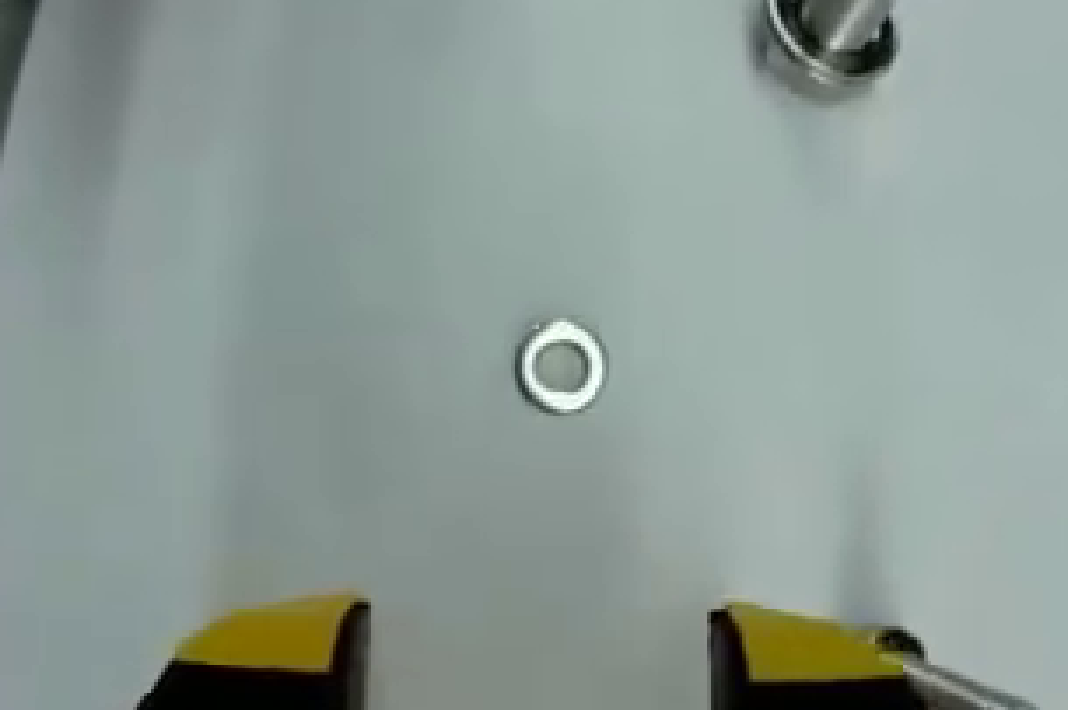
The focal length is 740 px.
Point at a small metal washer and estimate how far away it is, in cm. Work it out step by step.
Pixel: (558, 334)
Endpoints: (562, 320), (562, 414)
Size in the image = 414 - 320 = 94 px
Actual size ~ 2.0 cm
Distance = focal length * actual size / size in the image = 740 * 2.0 / 94 = 15.7 cm
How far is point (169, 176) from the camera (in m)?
0.171
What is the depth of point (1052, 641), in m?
0.138
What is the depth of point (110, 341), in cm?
16.1
